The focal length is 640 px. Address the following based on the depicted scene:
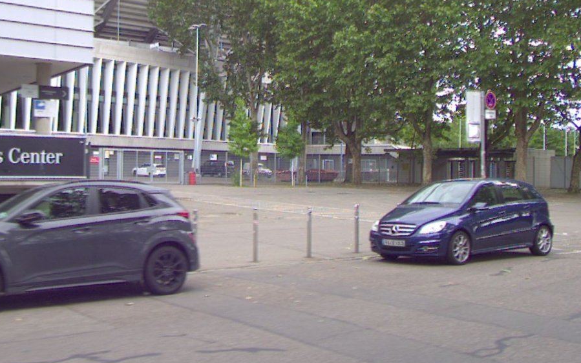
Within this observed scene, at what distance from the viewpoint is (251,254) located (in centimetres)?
1261

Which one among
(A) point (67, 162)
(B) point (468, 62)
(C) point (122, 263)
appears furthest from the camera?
(B) point (468, 62)

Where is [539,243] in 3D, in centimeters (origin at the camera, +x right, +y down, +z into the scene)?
(511, 123, 1446)

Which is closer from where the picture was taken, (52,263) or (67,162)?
(52,263)

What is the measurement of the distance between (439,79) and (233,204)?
24504 millimetres

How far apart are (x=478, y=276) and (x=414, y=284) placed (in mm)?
1418

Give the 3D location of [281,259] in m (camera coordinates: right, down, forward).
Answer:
(-0.21, 1.44, 12.36)

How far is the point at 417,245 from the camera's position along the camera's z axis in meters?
12.3

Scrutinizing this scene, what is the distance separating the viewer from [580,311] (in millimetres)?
7570

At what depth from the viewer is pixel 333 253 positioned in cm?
1346

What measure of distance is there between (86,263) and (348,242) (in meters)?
8.38

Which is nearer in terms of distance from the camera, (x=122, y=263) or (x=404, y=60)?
(x=122, y=263)

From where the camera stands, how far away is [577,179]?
2228 inches

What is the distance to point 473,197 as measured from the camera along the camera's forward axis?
12.9 metres

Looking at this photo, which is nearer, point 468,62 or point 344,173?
point 468,62

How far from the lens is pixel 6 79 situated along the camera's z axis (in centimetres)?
2013

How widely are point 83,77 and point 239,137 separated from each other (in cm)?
2444

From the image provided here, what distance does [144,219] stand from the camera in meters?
8.43

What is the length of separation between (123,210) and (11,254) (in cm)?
162

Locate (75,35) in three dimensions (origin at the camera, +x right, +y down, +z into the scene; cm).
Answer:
(-556, -366, 1576)

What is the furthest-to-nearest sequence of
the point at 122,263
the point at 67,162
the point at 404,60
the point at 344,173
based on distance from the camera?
the point at 344,173 → the point at 404,60 → the point at 67,162 → the point at 122,263

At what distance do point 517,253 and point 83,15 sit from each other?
11.5m

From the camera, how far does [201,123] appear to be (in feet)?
258
